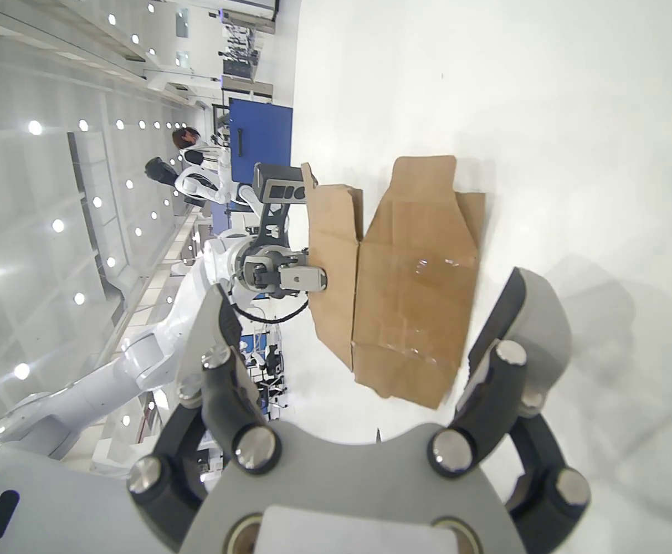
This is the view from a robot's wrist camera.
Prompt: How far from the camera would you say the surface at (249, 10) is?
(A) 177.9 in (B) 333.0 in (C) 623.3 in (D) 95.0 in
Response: A

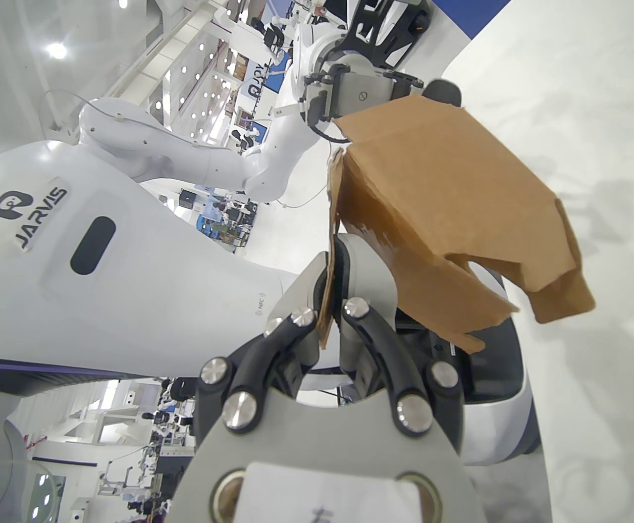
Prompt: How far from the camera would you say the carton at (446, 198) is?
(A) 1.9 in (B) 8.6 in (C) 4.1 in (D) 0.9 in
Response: C

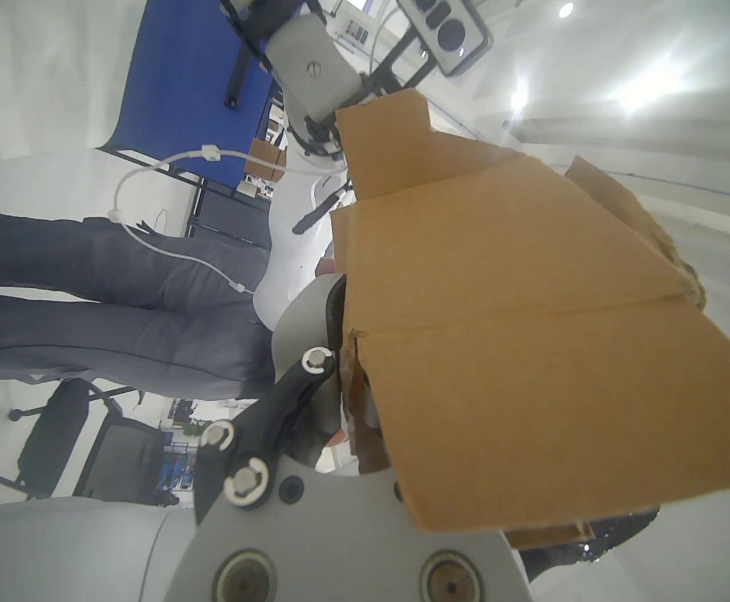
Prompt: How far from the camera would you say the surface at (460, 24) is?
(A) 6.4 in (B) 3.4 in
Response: A

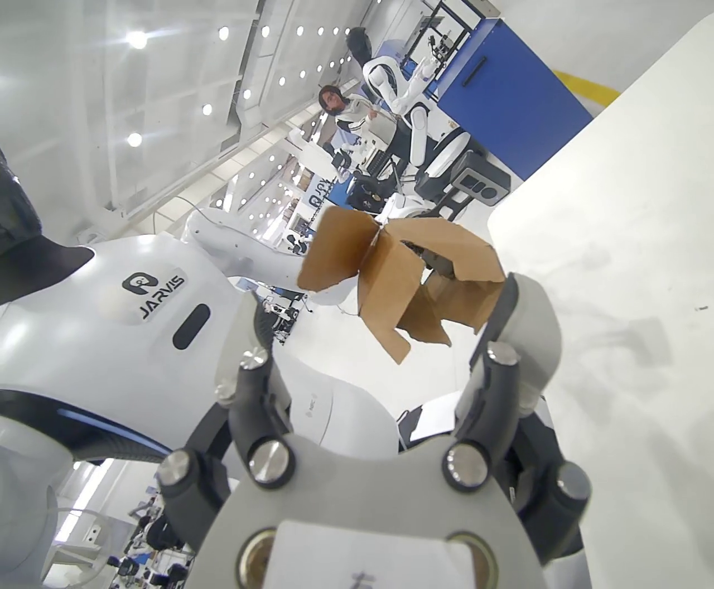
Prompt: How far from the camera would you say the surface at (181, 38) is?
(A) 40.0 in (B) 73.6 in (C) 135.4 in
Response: C

